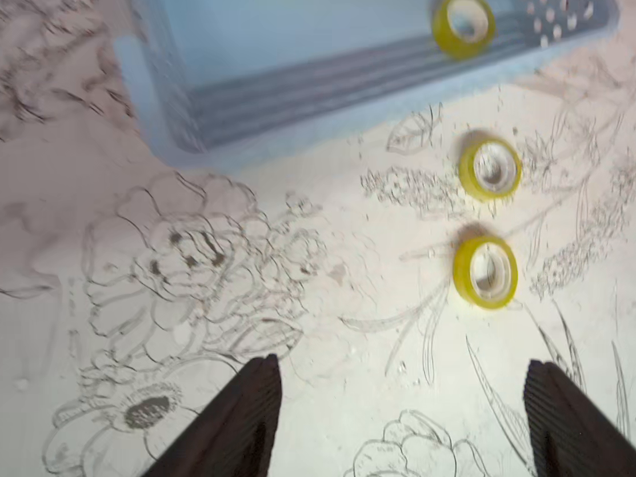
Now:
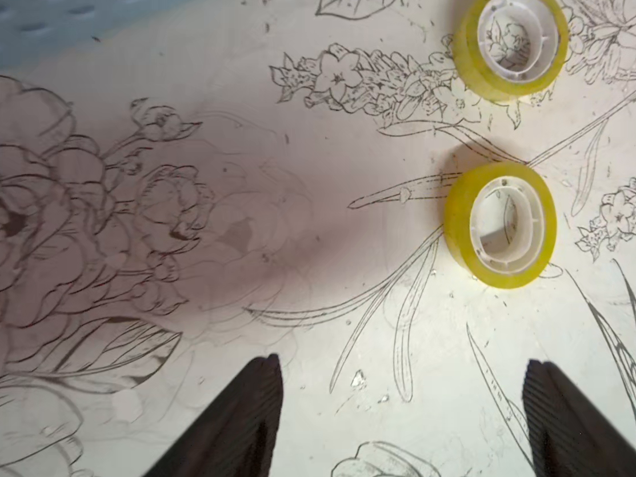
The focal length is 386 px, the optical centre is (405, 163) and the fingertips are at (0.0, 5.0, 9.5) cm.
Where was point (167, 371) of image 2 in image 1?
[292, 355]
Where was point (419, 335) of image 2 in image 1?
[438, 341]
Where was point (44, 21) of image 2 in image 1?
[251, 146]
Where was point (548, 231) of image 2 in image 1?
[513, 279]
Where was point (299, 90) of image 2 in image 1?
[375, 190]
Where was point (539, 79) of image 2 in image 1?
[506, 189]
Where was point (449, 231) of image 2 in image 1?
[457, 276]
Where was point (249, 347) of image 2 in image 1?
[339, 342]
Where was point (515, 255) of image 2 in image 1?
[494, 293]
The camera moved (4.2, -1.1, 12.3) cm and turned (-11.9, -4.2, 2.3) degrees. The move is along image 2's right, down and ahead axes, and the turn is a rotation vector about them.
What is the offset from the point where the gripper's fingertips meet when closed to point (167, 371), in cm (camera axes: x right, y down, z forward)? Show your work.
Match in image 1: (292, 355)
Lens distortion: small
Corrected for the turn = (292, 355) rotated by (11.9, 4.2, -2.3) degrees = (335, 264)
Shift in x = 335 - 167 = 168 px
Pixels from centre = 335 - 405 = -70 px
Depth = (focal length * move right - pixels from centre * move ahead) / shift = (386 * 4.2 - (-70) * 12.3) / 168 = (1621.2 - (-861)) / 168 = 2482.2 / 168 = 14.8 cm
Right of the camera: about -9.1 cm
Down from the camera: about 7.5 cm
Offset = (right, down, depth) - fingertips = (-9.1, 7.5, 14.8) - (0.0, 5.0, 9.5) = (-9.1, 2.5, 5.3) cm
Between the fingers? no
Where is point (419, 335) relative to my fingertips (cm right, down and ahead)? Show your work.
Match in image 1: (438, 341)
Lens distortion: small
Corrected for the turn = (438, 341) rotated by (11.9, 4.2, -2.3) degrees = (469, 250)
Shift in y = 250 - 335 = -85 px
Pixels from centre = 250 - 163 = 87 px
Depth = (focal length * move down - pixels from centre * move ahead) / shift = (386 * (-1.1) - 87 * 12.3) / (-85) = (-424.6 - 1070.1) / (-85) = -1494.7 / (-85) = 17.6 cm
Right of the camera: about 0.7 cm
Down from the camera: about 7.4 cm
Offset = (right, down, depth) - fingertips = (0.7, 7.4, 17.6) - (0.0, 5.0, 9.5) = (0.7, 2.4, 8.1) cm
Between the fingers? no
